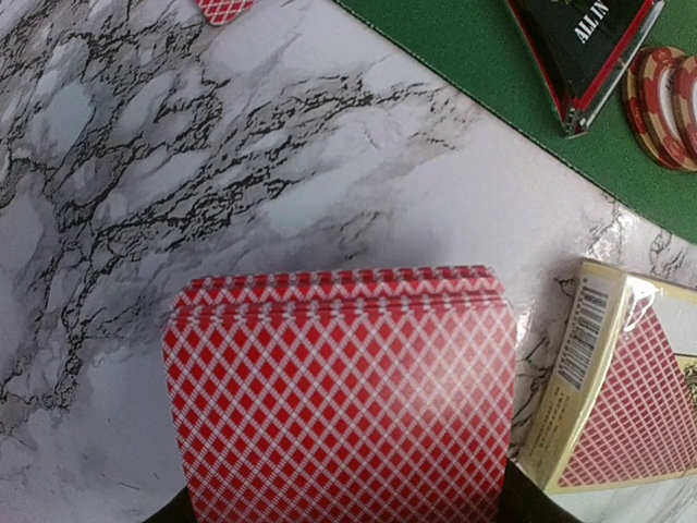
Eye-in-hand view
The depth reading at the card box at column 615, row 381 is 7.4 cm.
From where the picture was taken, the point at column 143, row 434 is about 9.9 cm away.
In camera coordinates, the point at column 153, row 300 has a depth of 9.2 cm.
